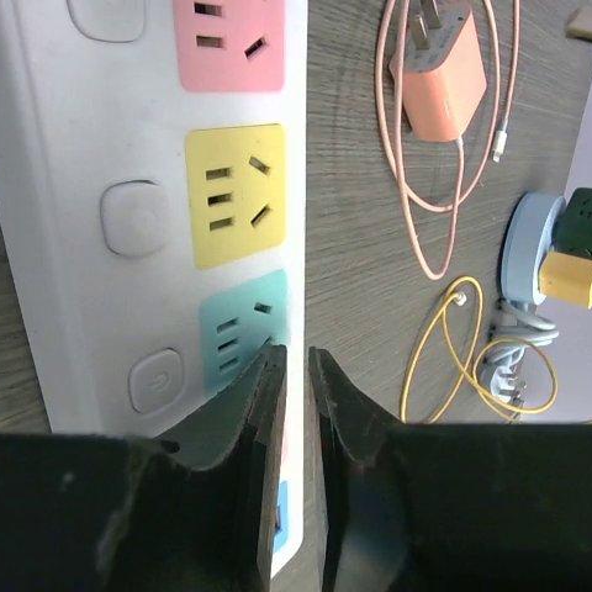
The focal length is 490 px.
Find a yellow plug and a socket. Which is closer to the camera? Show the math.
Yellow plug: at (570, 278), depth: about 39.8 cm
Socket: at (233, 163), depth: about 12.0 cm
Compare the depths: 12.0 < 39.8
Closer to the camera: socket
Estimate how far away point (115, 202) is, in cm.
9.9
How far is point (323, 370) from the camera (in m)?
0.12
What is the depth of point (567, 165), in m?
0.54
